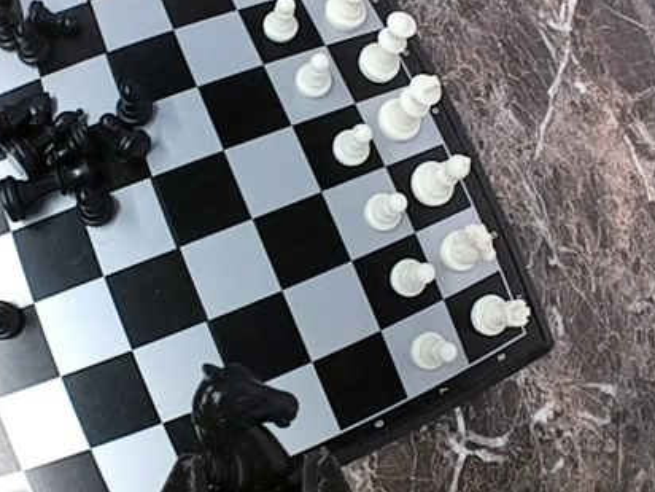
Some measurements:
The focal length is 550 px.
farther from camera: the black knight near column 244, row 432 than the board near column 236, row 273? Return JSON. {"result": false}
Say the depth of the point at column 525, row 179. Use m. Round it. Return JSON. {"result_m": 0.27}
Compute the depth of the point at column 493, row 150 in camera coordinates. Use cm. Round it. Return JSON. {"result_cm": 27}
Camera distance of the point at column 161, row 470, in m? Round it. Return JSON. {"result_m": 0.20}
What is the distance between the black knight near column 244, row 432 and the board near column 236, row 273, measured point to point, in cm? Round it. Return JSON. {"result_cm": 14}
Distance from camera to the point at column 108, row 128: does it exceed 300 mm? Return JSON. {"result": false}
